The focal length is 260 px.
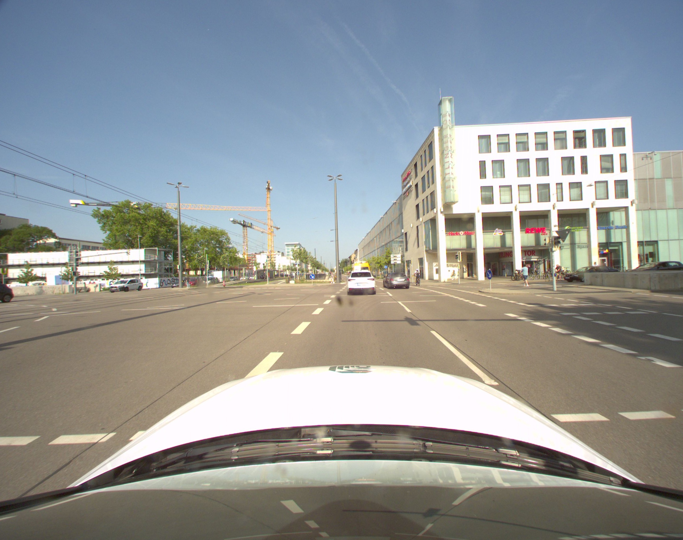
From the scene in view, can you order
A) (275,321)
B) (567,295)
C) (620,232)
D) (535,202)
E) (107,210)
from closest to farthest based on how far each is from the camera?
1. (275,321)
2. (567,295)
3. (535,202)
4. (620,232)
5. (107,210)

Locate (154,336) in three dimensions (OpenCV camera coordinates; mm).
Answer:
(-4598, 1601, 6114)

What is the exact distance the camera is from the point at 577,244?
37626 mm

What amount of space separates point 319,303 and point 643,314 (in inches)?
437

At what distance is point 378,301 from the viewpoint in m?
12.3

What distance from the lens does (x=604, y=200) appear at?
34442mm

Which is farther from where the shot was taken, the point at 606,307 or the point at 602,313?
the point at 606,307

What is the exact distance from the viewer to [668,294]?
1215cm

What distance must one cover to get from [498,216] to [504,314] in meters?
35.6

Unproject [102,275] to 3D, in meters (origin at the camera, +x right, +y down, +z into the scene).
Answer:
(-48.80, 1.39, 51.16)

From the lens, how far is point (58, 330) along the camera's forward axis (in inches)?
272

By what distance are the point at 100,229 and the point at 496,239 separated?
3456 inches

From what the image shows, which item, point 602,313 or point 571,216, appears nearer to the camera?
point 602,313

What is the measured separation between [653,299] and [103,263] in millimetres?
79806

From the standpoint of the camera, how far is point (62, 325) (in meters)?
7.73

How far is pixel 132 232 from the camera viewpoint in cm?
6251

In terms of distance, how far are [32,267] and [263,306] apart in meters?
78.4

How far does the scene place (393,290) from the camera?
18.8m

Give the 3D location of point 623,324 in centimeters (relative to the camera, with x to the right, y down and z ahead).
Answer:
(719, 145, 664)

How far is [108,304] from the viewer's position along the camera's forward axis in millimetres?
14507

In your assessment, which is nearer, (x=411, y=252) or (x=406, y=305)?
(x=406, y=305)

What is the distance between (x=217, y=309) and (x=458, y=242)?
3571 cm

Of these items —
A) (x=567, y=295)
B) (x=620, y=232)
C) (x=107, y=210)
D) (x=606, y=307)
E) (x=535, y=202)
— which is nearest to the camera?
(x=606, y=307)
